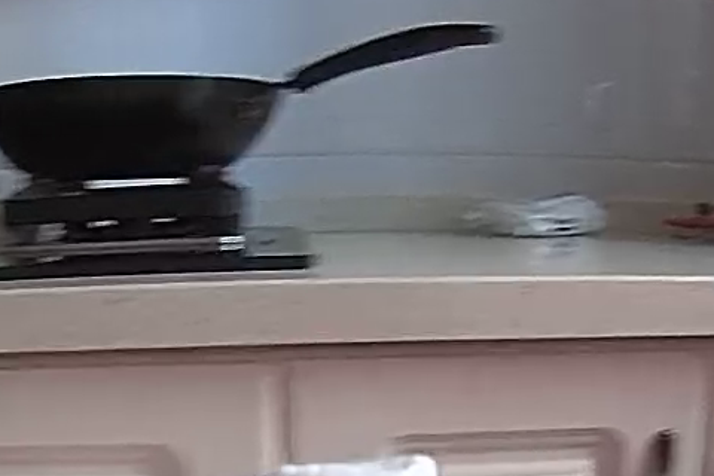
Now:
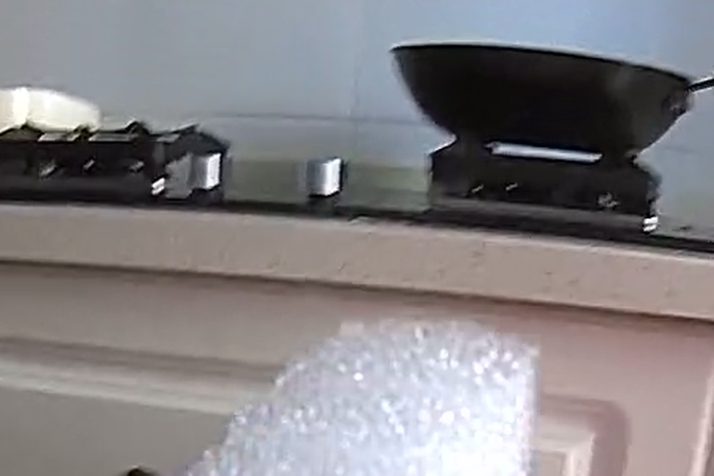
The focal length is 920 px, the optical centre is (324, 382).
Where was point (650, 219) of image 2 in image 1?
[234, 237]
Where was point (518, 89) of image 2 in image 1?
[91, 120]
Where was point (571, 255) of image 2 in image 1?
[89, 296]
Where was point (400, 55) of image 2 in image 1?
out of view
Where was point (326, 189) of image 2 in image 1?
out of view
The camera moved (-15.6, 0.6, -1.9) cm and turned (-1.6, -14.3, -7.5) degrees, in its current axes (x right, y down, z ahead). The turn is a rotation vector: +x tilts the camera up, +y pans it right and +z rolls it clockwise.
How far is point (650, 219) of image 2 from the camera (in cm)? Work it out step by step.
Same point in image 1: (234, 237)
Lens distortion: too large to triangulate
Depth ≈ 77.3 cm
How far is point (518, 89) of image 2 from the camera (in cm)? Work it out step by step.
Same point in image 1: (91, 120)
Lens distortion: too large to triangulate
Depth ≈ 77.1 cm
